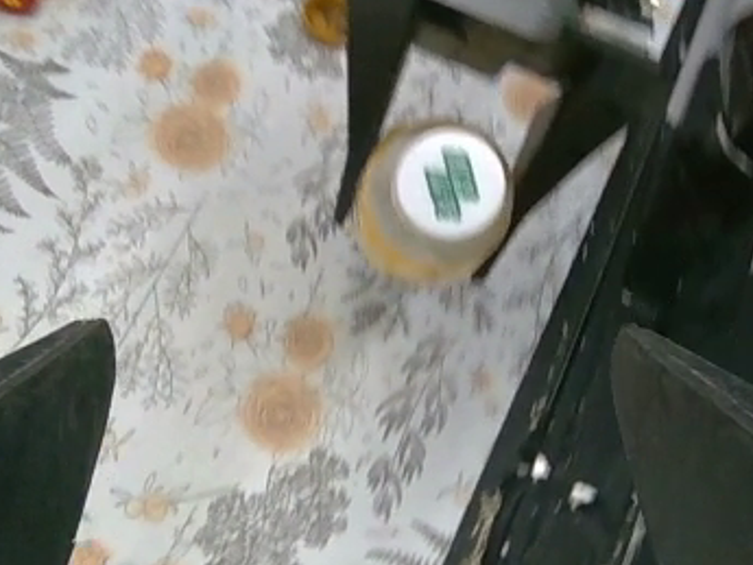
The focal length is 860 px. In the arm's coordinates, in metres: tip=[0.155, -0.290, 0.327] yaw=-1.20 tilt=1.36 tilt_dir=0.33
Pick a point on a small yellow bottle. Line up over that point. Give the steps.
Small yellow bottle: pixel (435, 201)
Spot straight below the gripper: (257, 561)
Error right in the image ≈ 0.027 m
Error up in the image ≈ 0.060 m
Image right, in the arm's axes = (cos(yaw), sin(yaw)) = (cos(-1.20), sin(-1.20)) = (0.362, -0.932)
Image up, in the arm's axes = (-sin(yaw), cos(yaw)) = (0.932, 0.362)
Move = error right × image right + error up × image up = 0.027 × (0.362, -0.932) + 0.060 × (0.932, 0.362) = (0.066, -0.003) m
Goal = tip + move = (0.155, -0.290) + (0.066, -0.003) = (0.221, -0.293) m
Distance to move = √(0.066² + (-0.003)²) = 0.066 m
Lined up before the move (within 0.02 m)? 0.066 ≥ 0.02, so no
